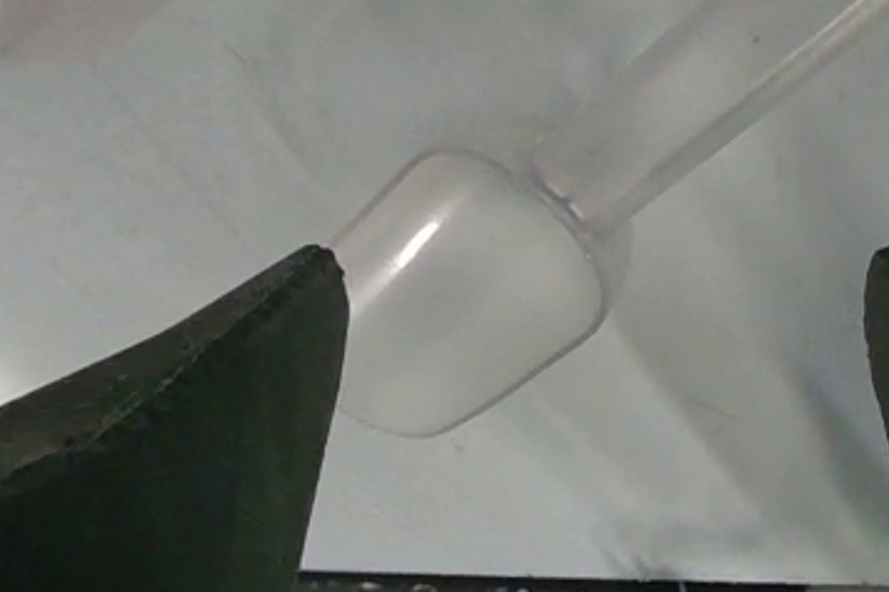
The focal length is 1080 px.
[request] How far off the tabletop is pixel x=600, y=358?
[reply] 0.0 cm
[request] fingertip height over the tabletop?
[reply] 9.8 cm
